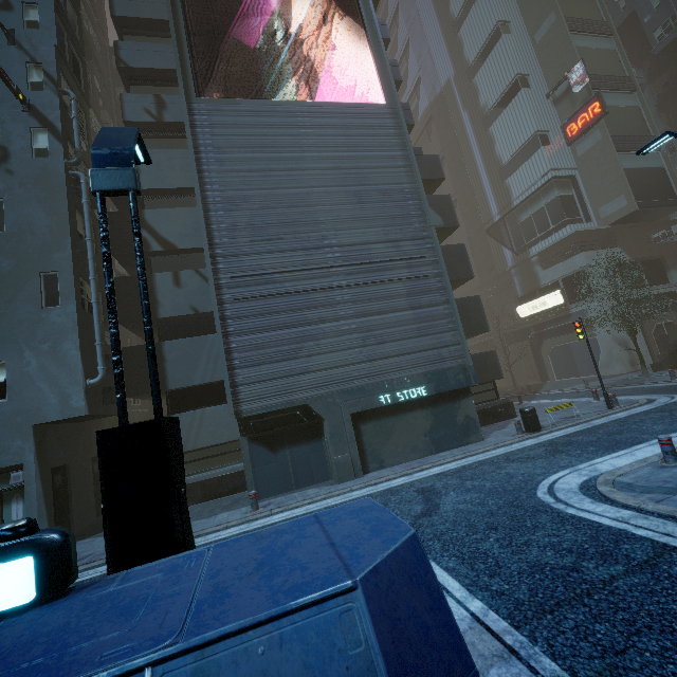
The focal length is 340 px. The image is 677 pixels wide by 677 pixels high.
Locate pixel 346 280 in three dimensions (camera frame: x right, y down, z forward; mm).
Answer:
(306, -2226, 13070)

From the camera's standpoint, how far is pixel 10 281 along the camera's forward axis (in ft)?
38.5

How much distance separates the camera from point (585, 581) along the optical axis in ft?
14.0

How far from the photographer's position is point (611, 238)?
29.0 m

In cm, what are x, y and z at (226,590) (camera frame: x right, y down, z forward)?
(-60, 137, 183)

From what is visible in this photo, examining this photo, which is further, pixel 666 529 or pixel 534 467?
pixel 534 467

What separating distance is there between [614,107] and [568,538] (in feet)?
126

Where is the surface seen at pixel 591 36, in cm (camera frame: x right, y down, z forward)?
(2262, -2696, 3022)

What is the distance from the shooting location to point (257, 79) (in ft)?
108

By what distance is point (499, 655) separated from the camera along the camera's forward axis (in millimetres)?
3463

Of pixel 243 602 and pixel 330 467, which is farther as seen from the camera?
pixel 330 467

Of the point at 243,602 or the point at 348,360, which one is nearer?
the point at 243,602

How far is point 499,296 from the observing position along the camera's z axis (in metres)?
37.2

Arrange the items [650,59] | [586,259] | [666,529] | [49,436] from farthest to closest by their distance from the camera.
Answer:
[650,59] → [586,259] → [49,436] → [666,529]

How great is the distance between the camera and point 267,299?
40.0 ft

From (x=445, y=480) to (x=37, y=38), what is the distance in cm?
2271

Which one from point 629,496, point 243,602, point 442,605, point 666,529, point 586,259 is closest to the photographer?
point 243,602

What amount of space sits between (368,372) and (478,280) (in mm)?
32467

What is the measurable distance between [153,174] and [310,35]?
23.7 metres

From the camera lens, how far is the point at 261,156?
13.4m

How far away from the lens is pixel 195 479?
13102 mm

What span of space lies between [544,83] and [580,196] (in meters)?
11.6

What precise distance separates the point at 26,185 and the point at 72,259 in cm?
332
